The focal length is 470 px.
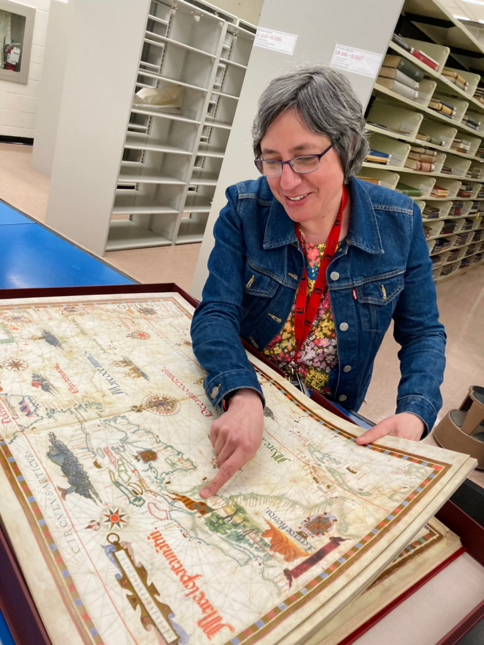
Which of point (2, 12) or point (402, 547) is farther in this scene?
point (2, 12)

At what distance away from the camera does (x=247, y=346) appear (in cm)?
107

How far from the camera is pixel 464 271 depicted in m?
7.15

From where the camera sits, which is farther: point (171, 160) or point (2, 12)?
point (2, 12)

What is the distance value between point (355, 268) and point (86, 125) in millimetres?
3499

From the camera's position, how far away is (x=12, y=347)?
2.59 ft

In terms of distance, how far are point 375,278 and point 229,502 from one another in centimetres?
72

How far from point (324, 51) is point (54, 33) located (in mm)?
4671

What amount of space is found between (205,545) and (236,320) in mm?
564

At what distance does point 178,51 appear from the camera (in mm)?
4312

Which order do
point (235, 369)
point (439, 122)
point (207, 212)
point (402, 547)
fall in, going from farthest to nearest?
point (207, 212) > point (439, 122) > point (235, 369) > point (402, 547)

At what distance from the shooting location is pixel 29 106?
6867 mm

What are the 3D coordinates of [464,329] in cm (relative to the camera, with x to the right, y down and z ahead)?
(229, 7, 487)

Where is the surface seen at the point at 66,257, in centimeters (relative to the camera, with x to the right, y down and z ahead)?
(-59, -22, 159)

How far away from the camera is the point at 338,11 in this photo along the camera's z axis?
2596 mm

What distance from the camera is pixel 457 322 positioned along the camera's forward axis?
16.5 ft

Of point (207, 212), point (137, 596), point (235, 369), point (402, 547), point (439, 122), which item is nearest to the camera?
point (137, 596)

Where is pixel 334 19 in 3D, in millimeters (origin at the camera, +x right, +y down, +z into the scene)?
(512, -1679, 2617)

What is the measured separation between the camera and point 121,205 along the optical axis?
4398 millimetres

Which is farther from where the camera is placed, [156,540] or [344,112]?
[344,112]

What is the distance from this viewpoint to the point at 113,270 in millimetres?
1555

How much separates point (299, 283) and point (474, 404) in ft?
6.29

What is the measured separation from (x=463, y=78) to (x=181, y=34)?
256cm
